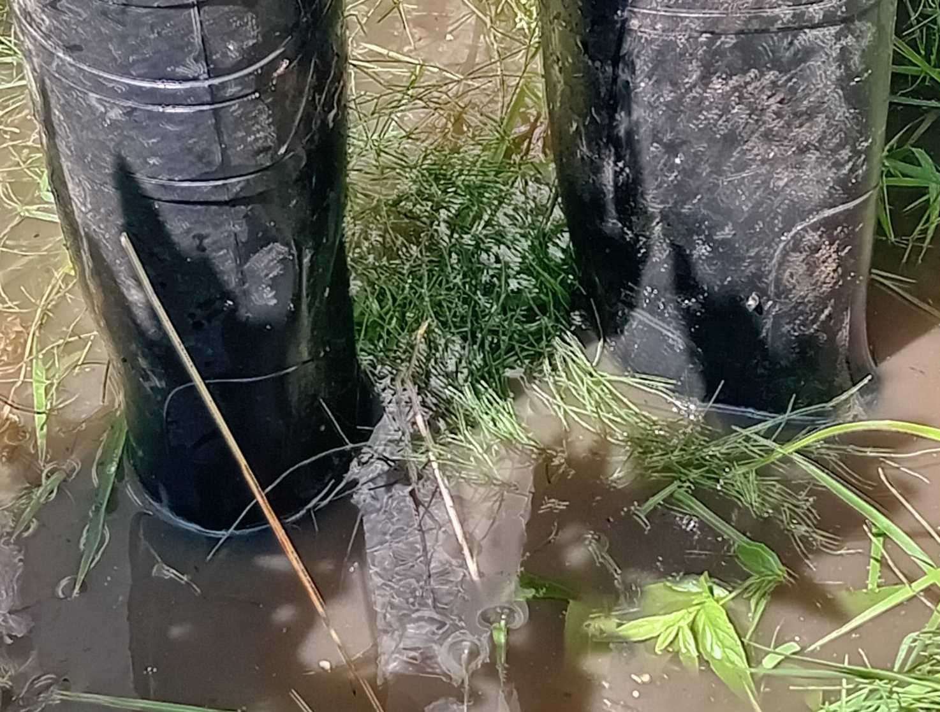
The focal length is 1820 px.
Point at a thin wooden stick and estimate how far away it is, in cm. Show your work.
Location: (439, 473)
Endpoints: (418, 329), (477, 584)
Apparent span = sqrt((477 - 418)**2 + (584 - 329)**2) = 262 px
Real span ~ 10.9 cm
Depth = focal length * real span / apparent span = 1820 * 10.9 / 262 = 75.7 cm
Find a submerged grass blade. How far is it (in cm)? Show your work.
Location: (101, 497)
Endpoints: (77, 595), (120, 414)
Apparent span = sqrt((120 - 77)**2 + (595 - 414)**2) = 186 px
Real span ~ 8.4 cm
Depth = focal length * real span / apparent span = 1820 * 8.4 / 186 = 82.2 cm
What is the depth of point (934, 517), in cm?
80.4
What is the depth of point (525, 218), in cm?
91.3
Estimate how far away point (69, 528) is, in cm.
81.5
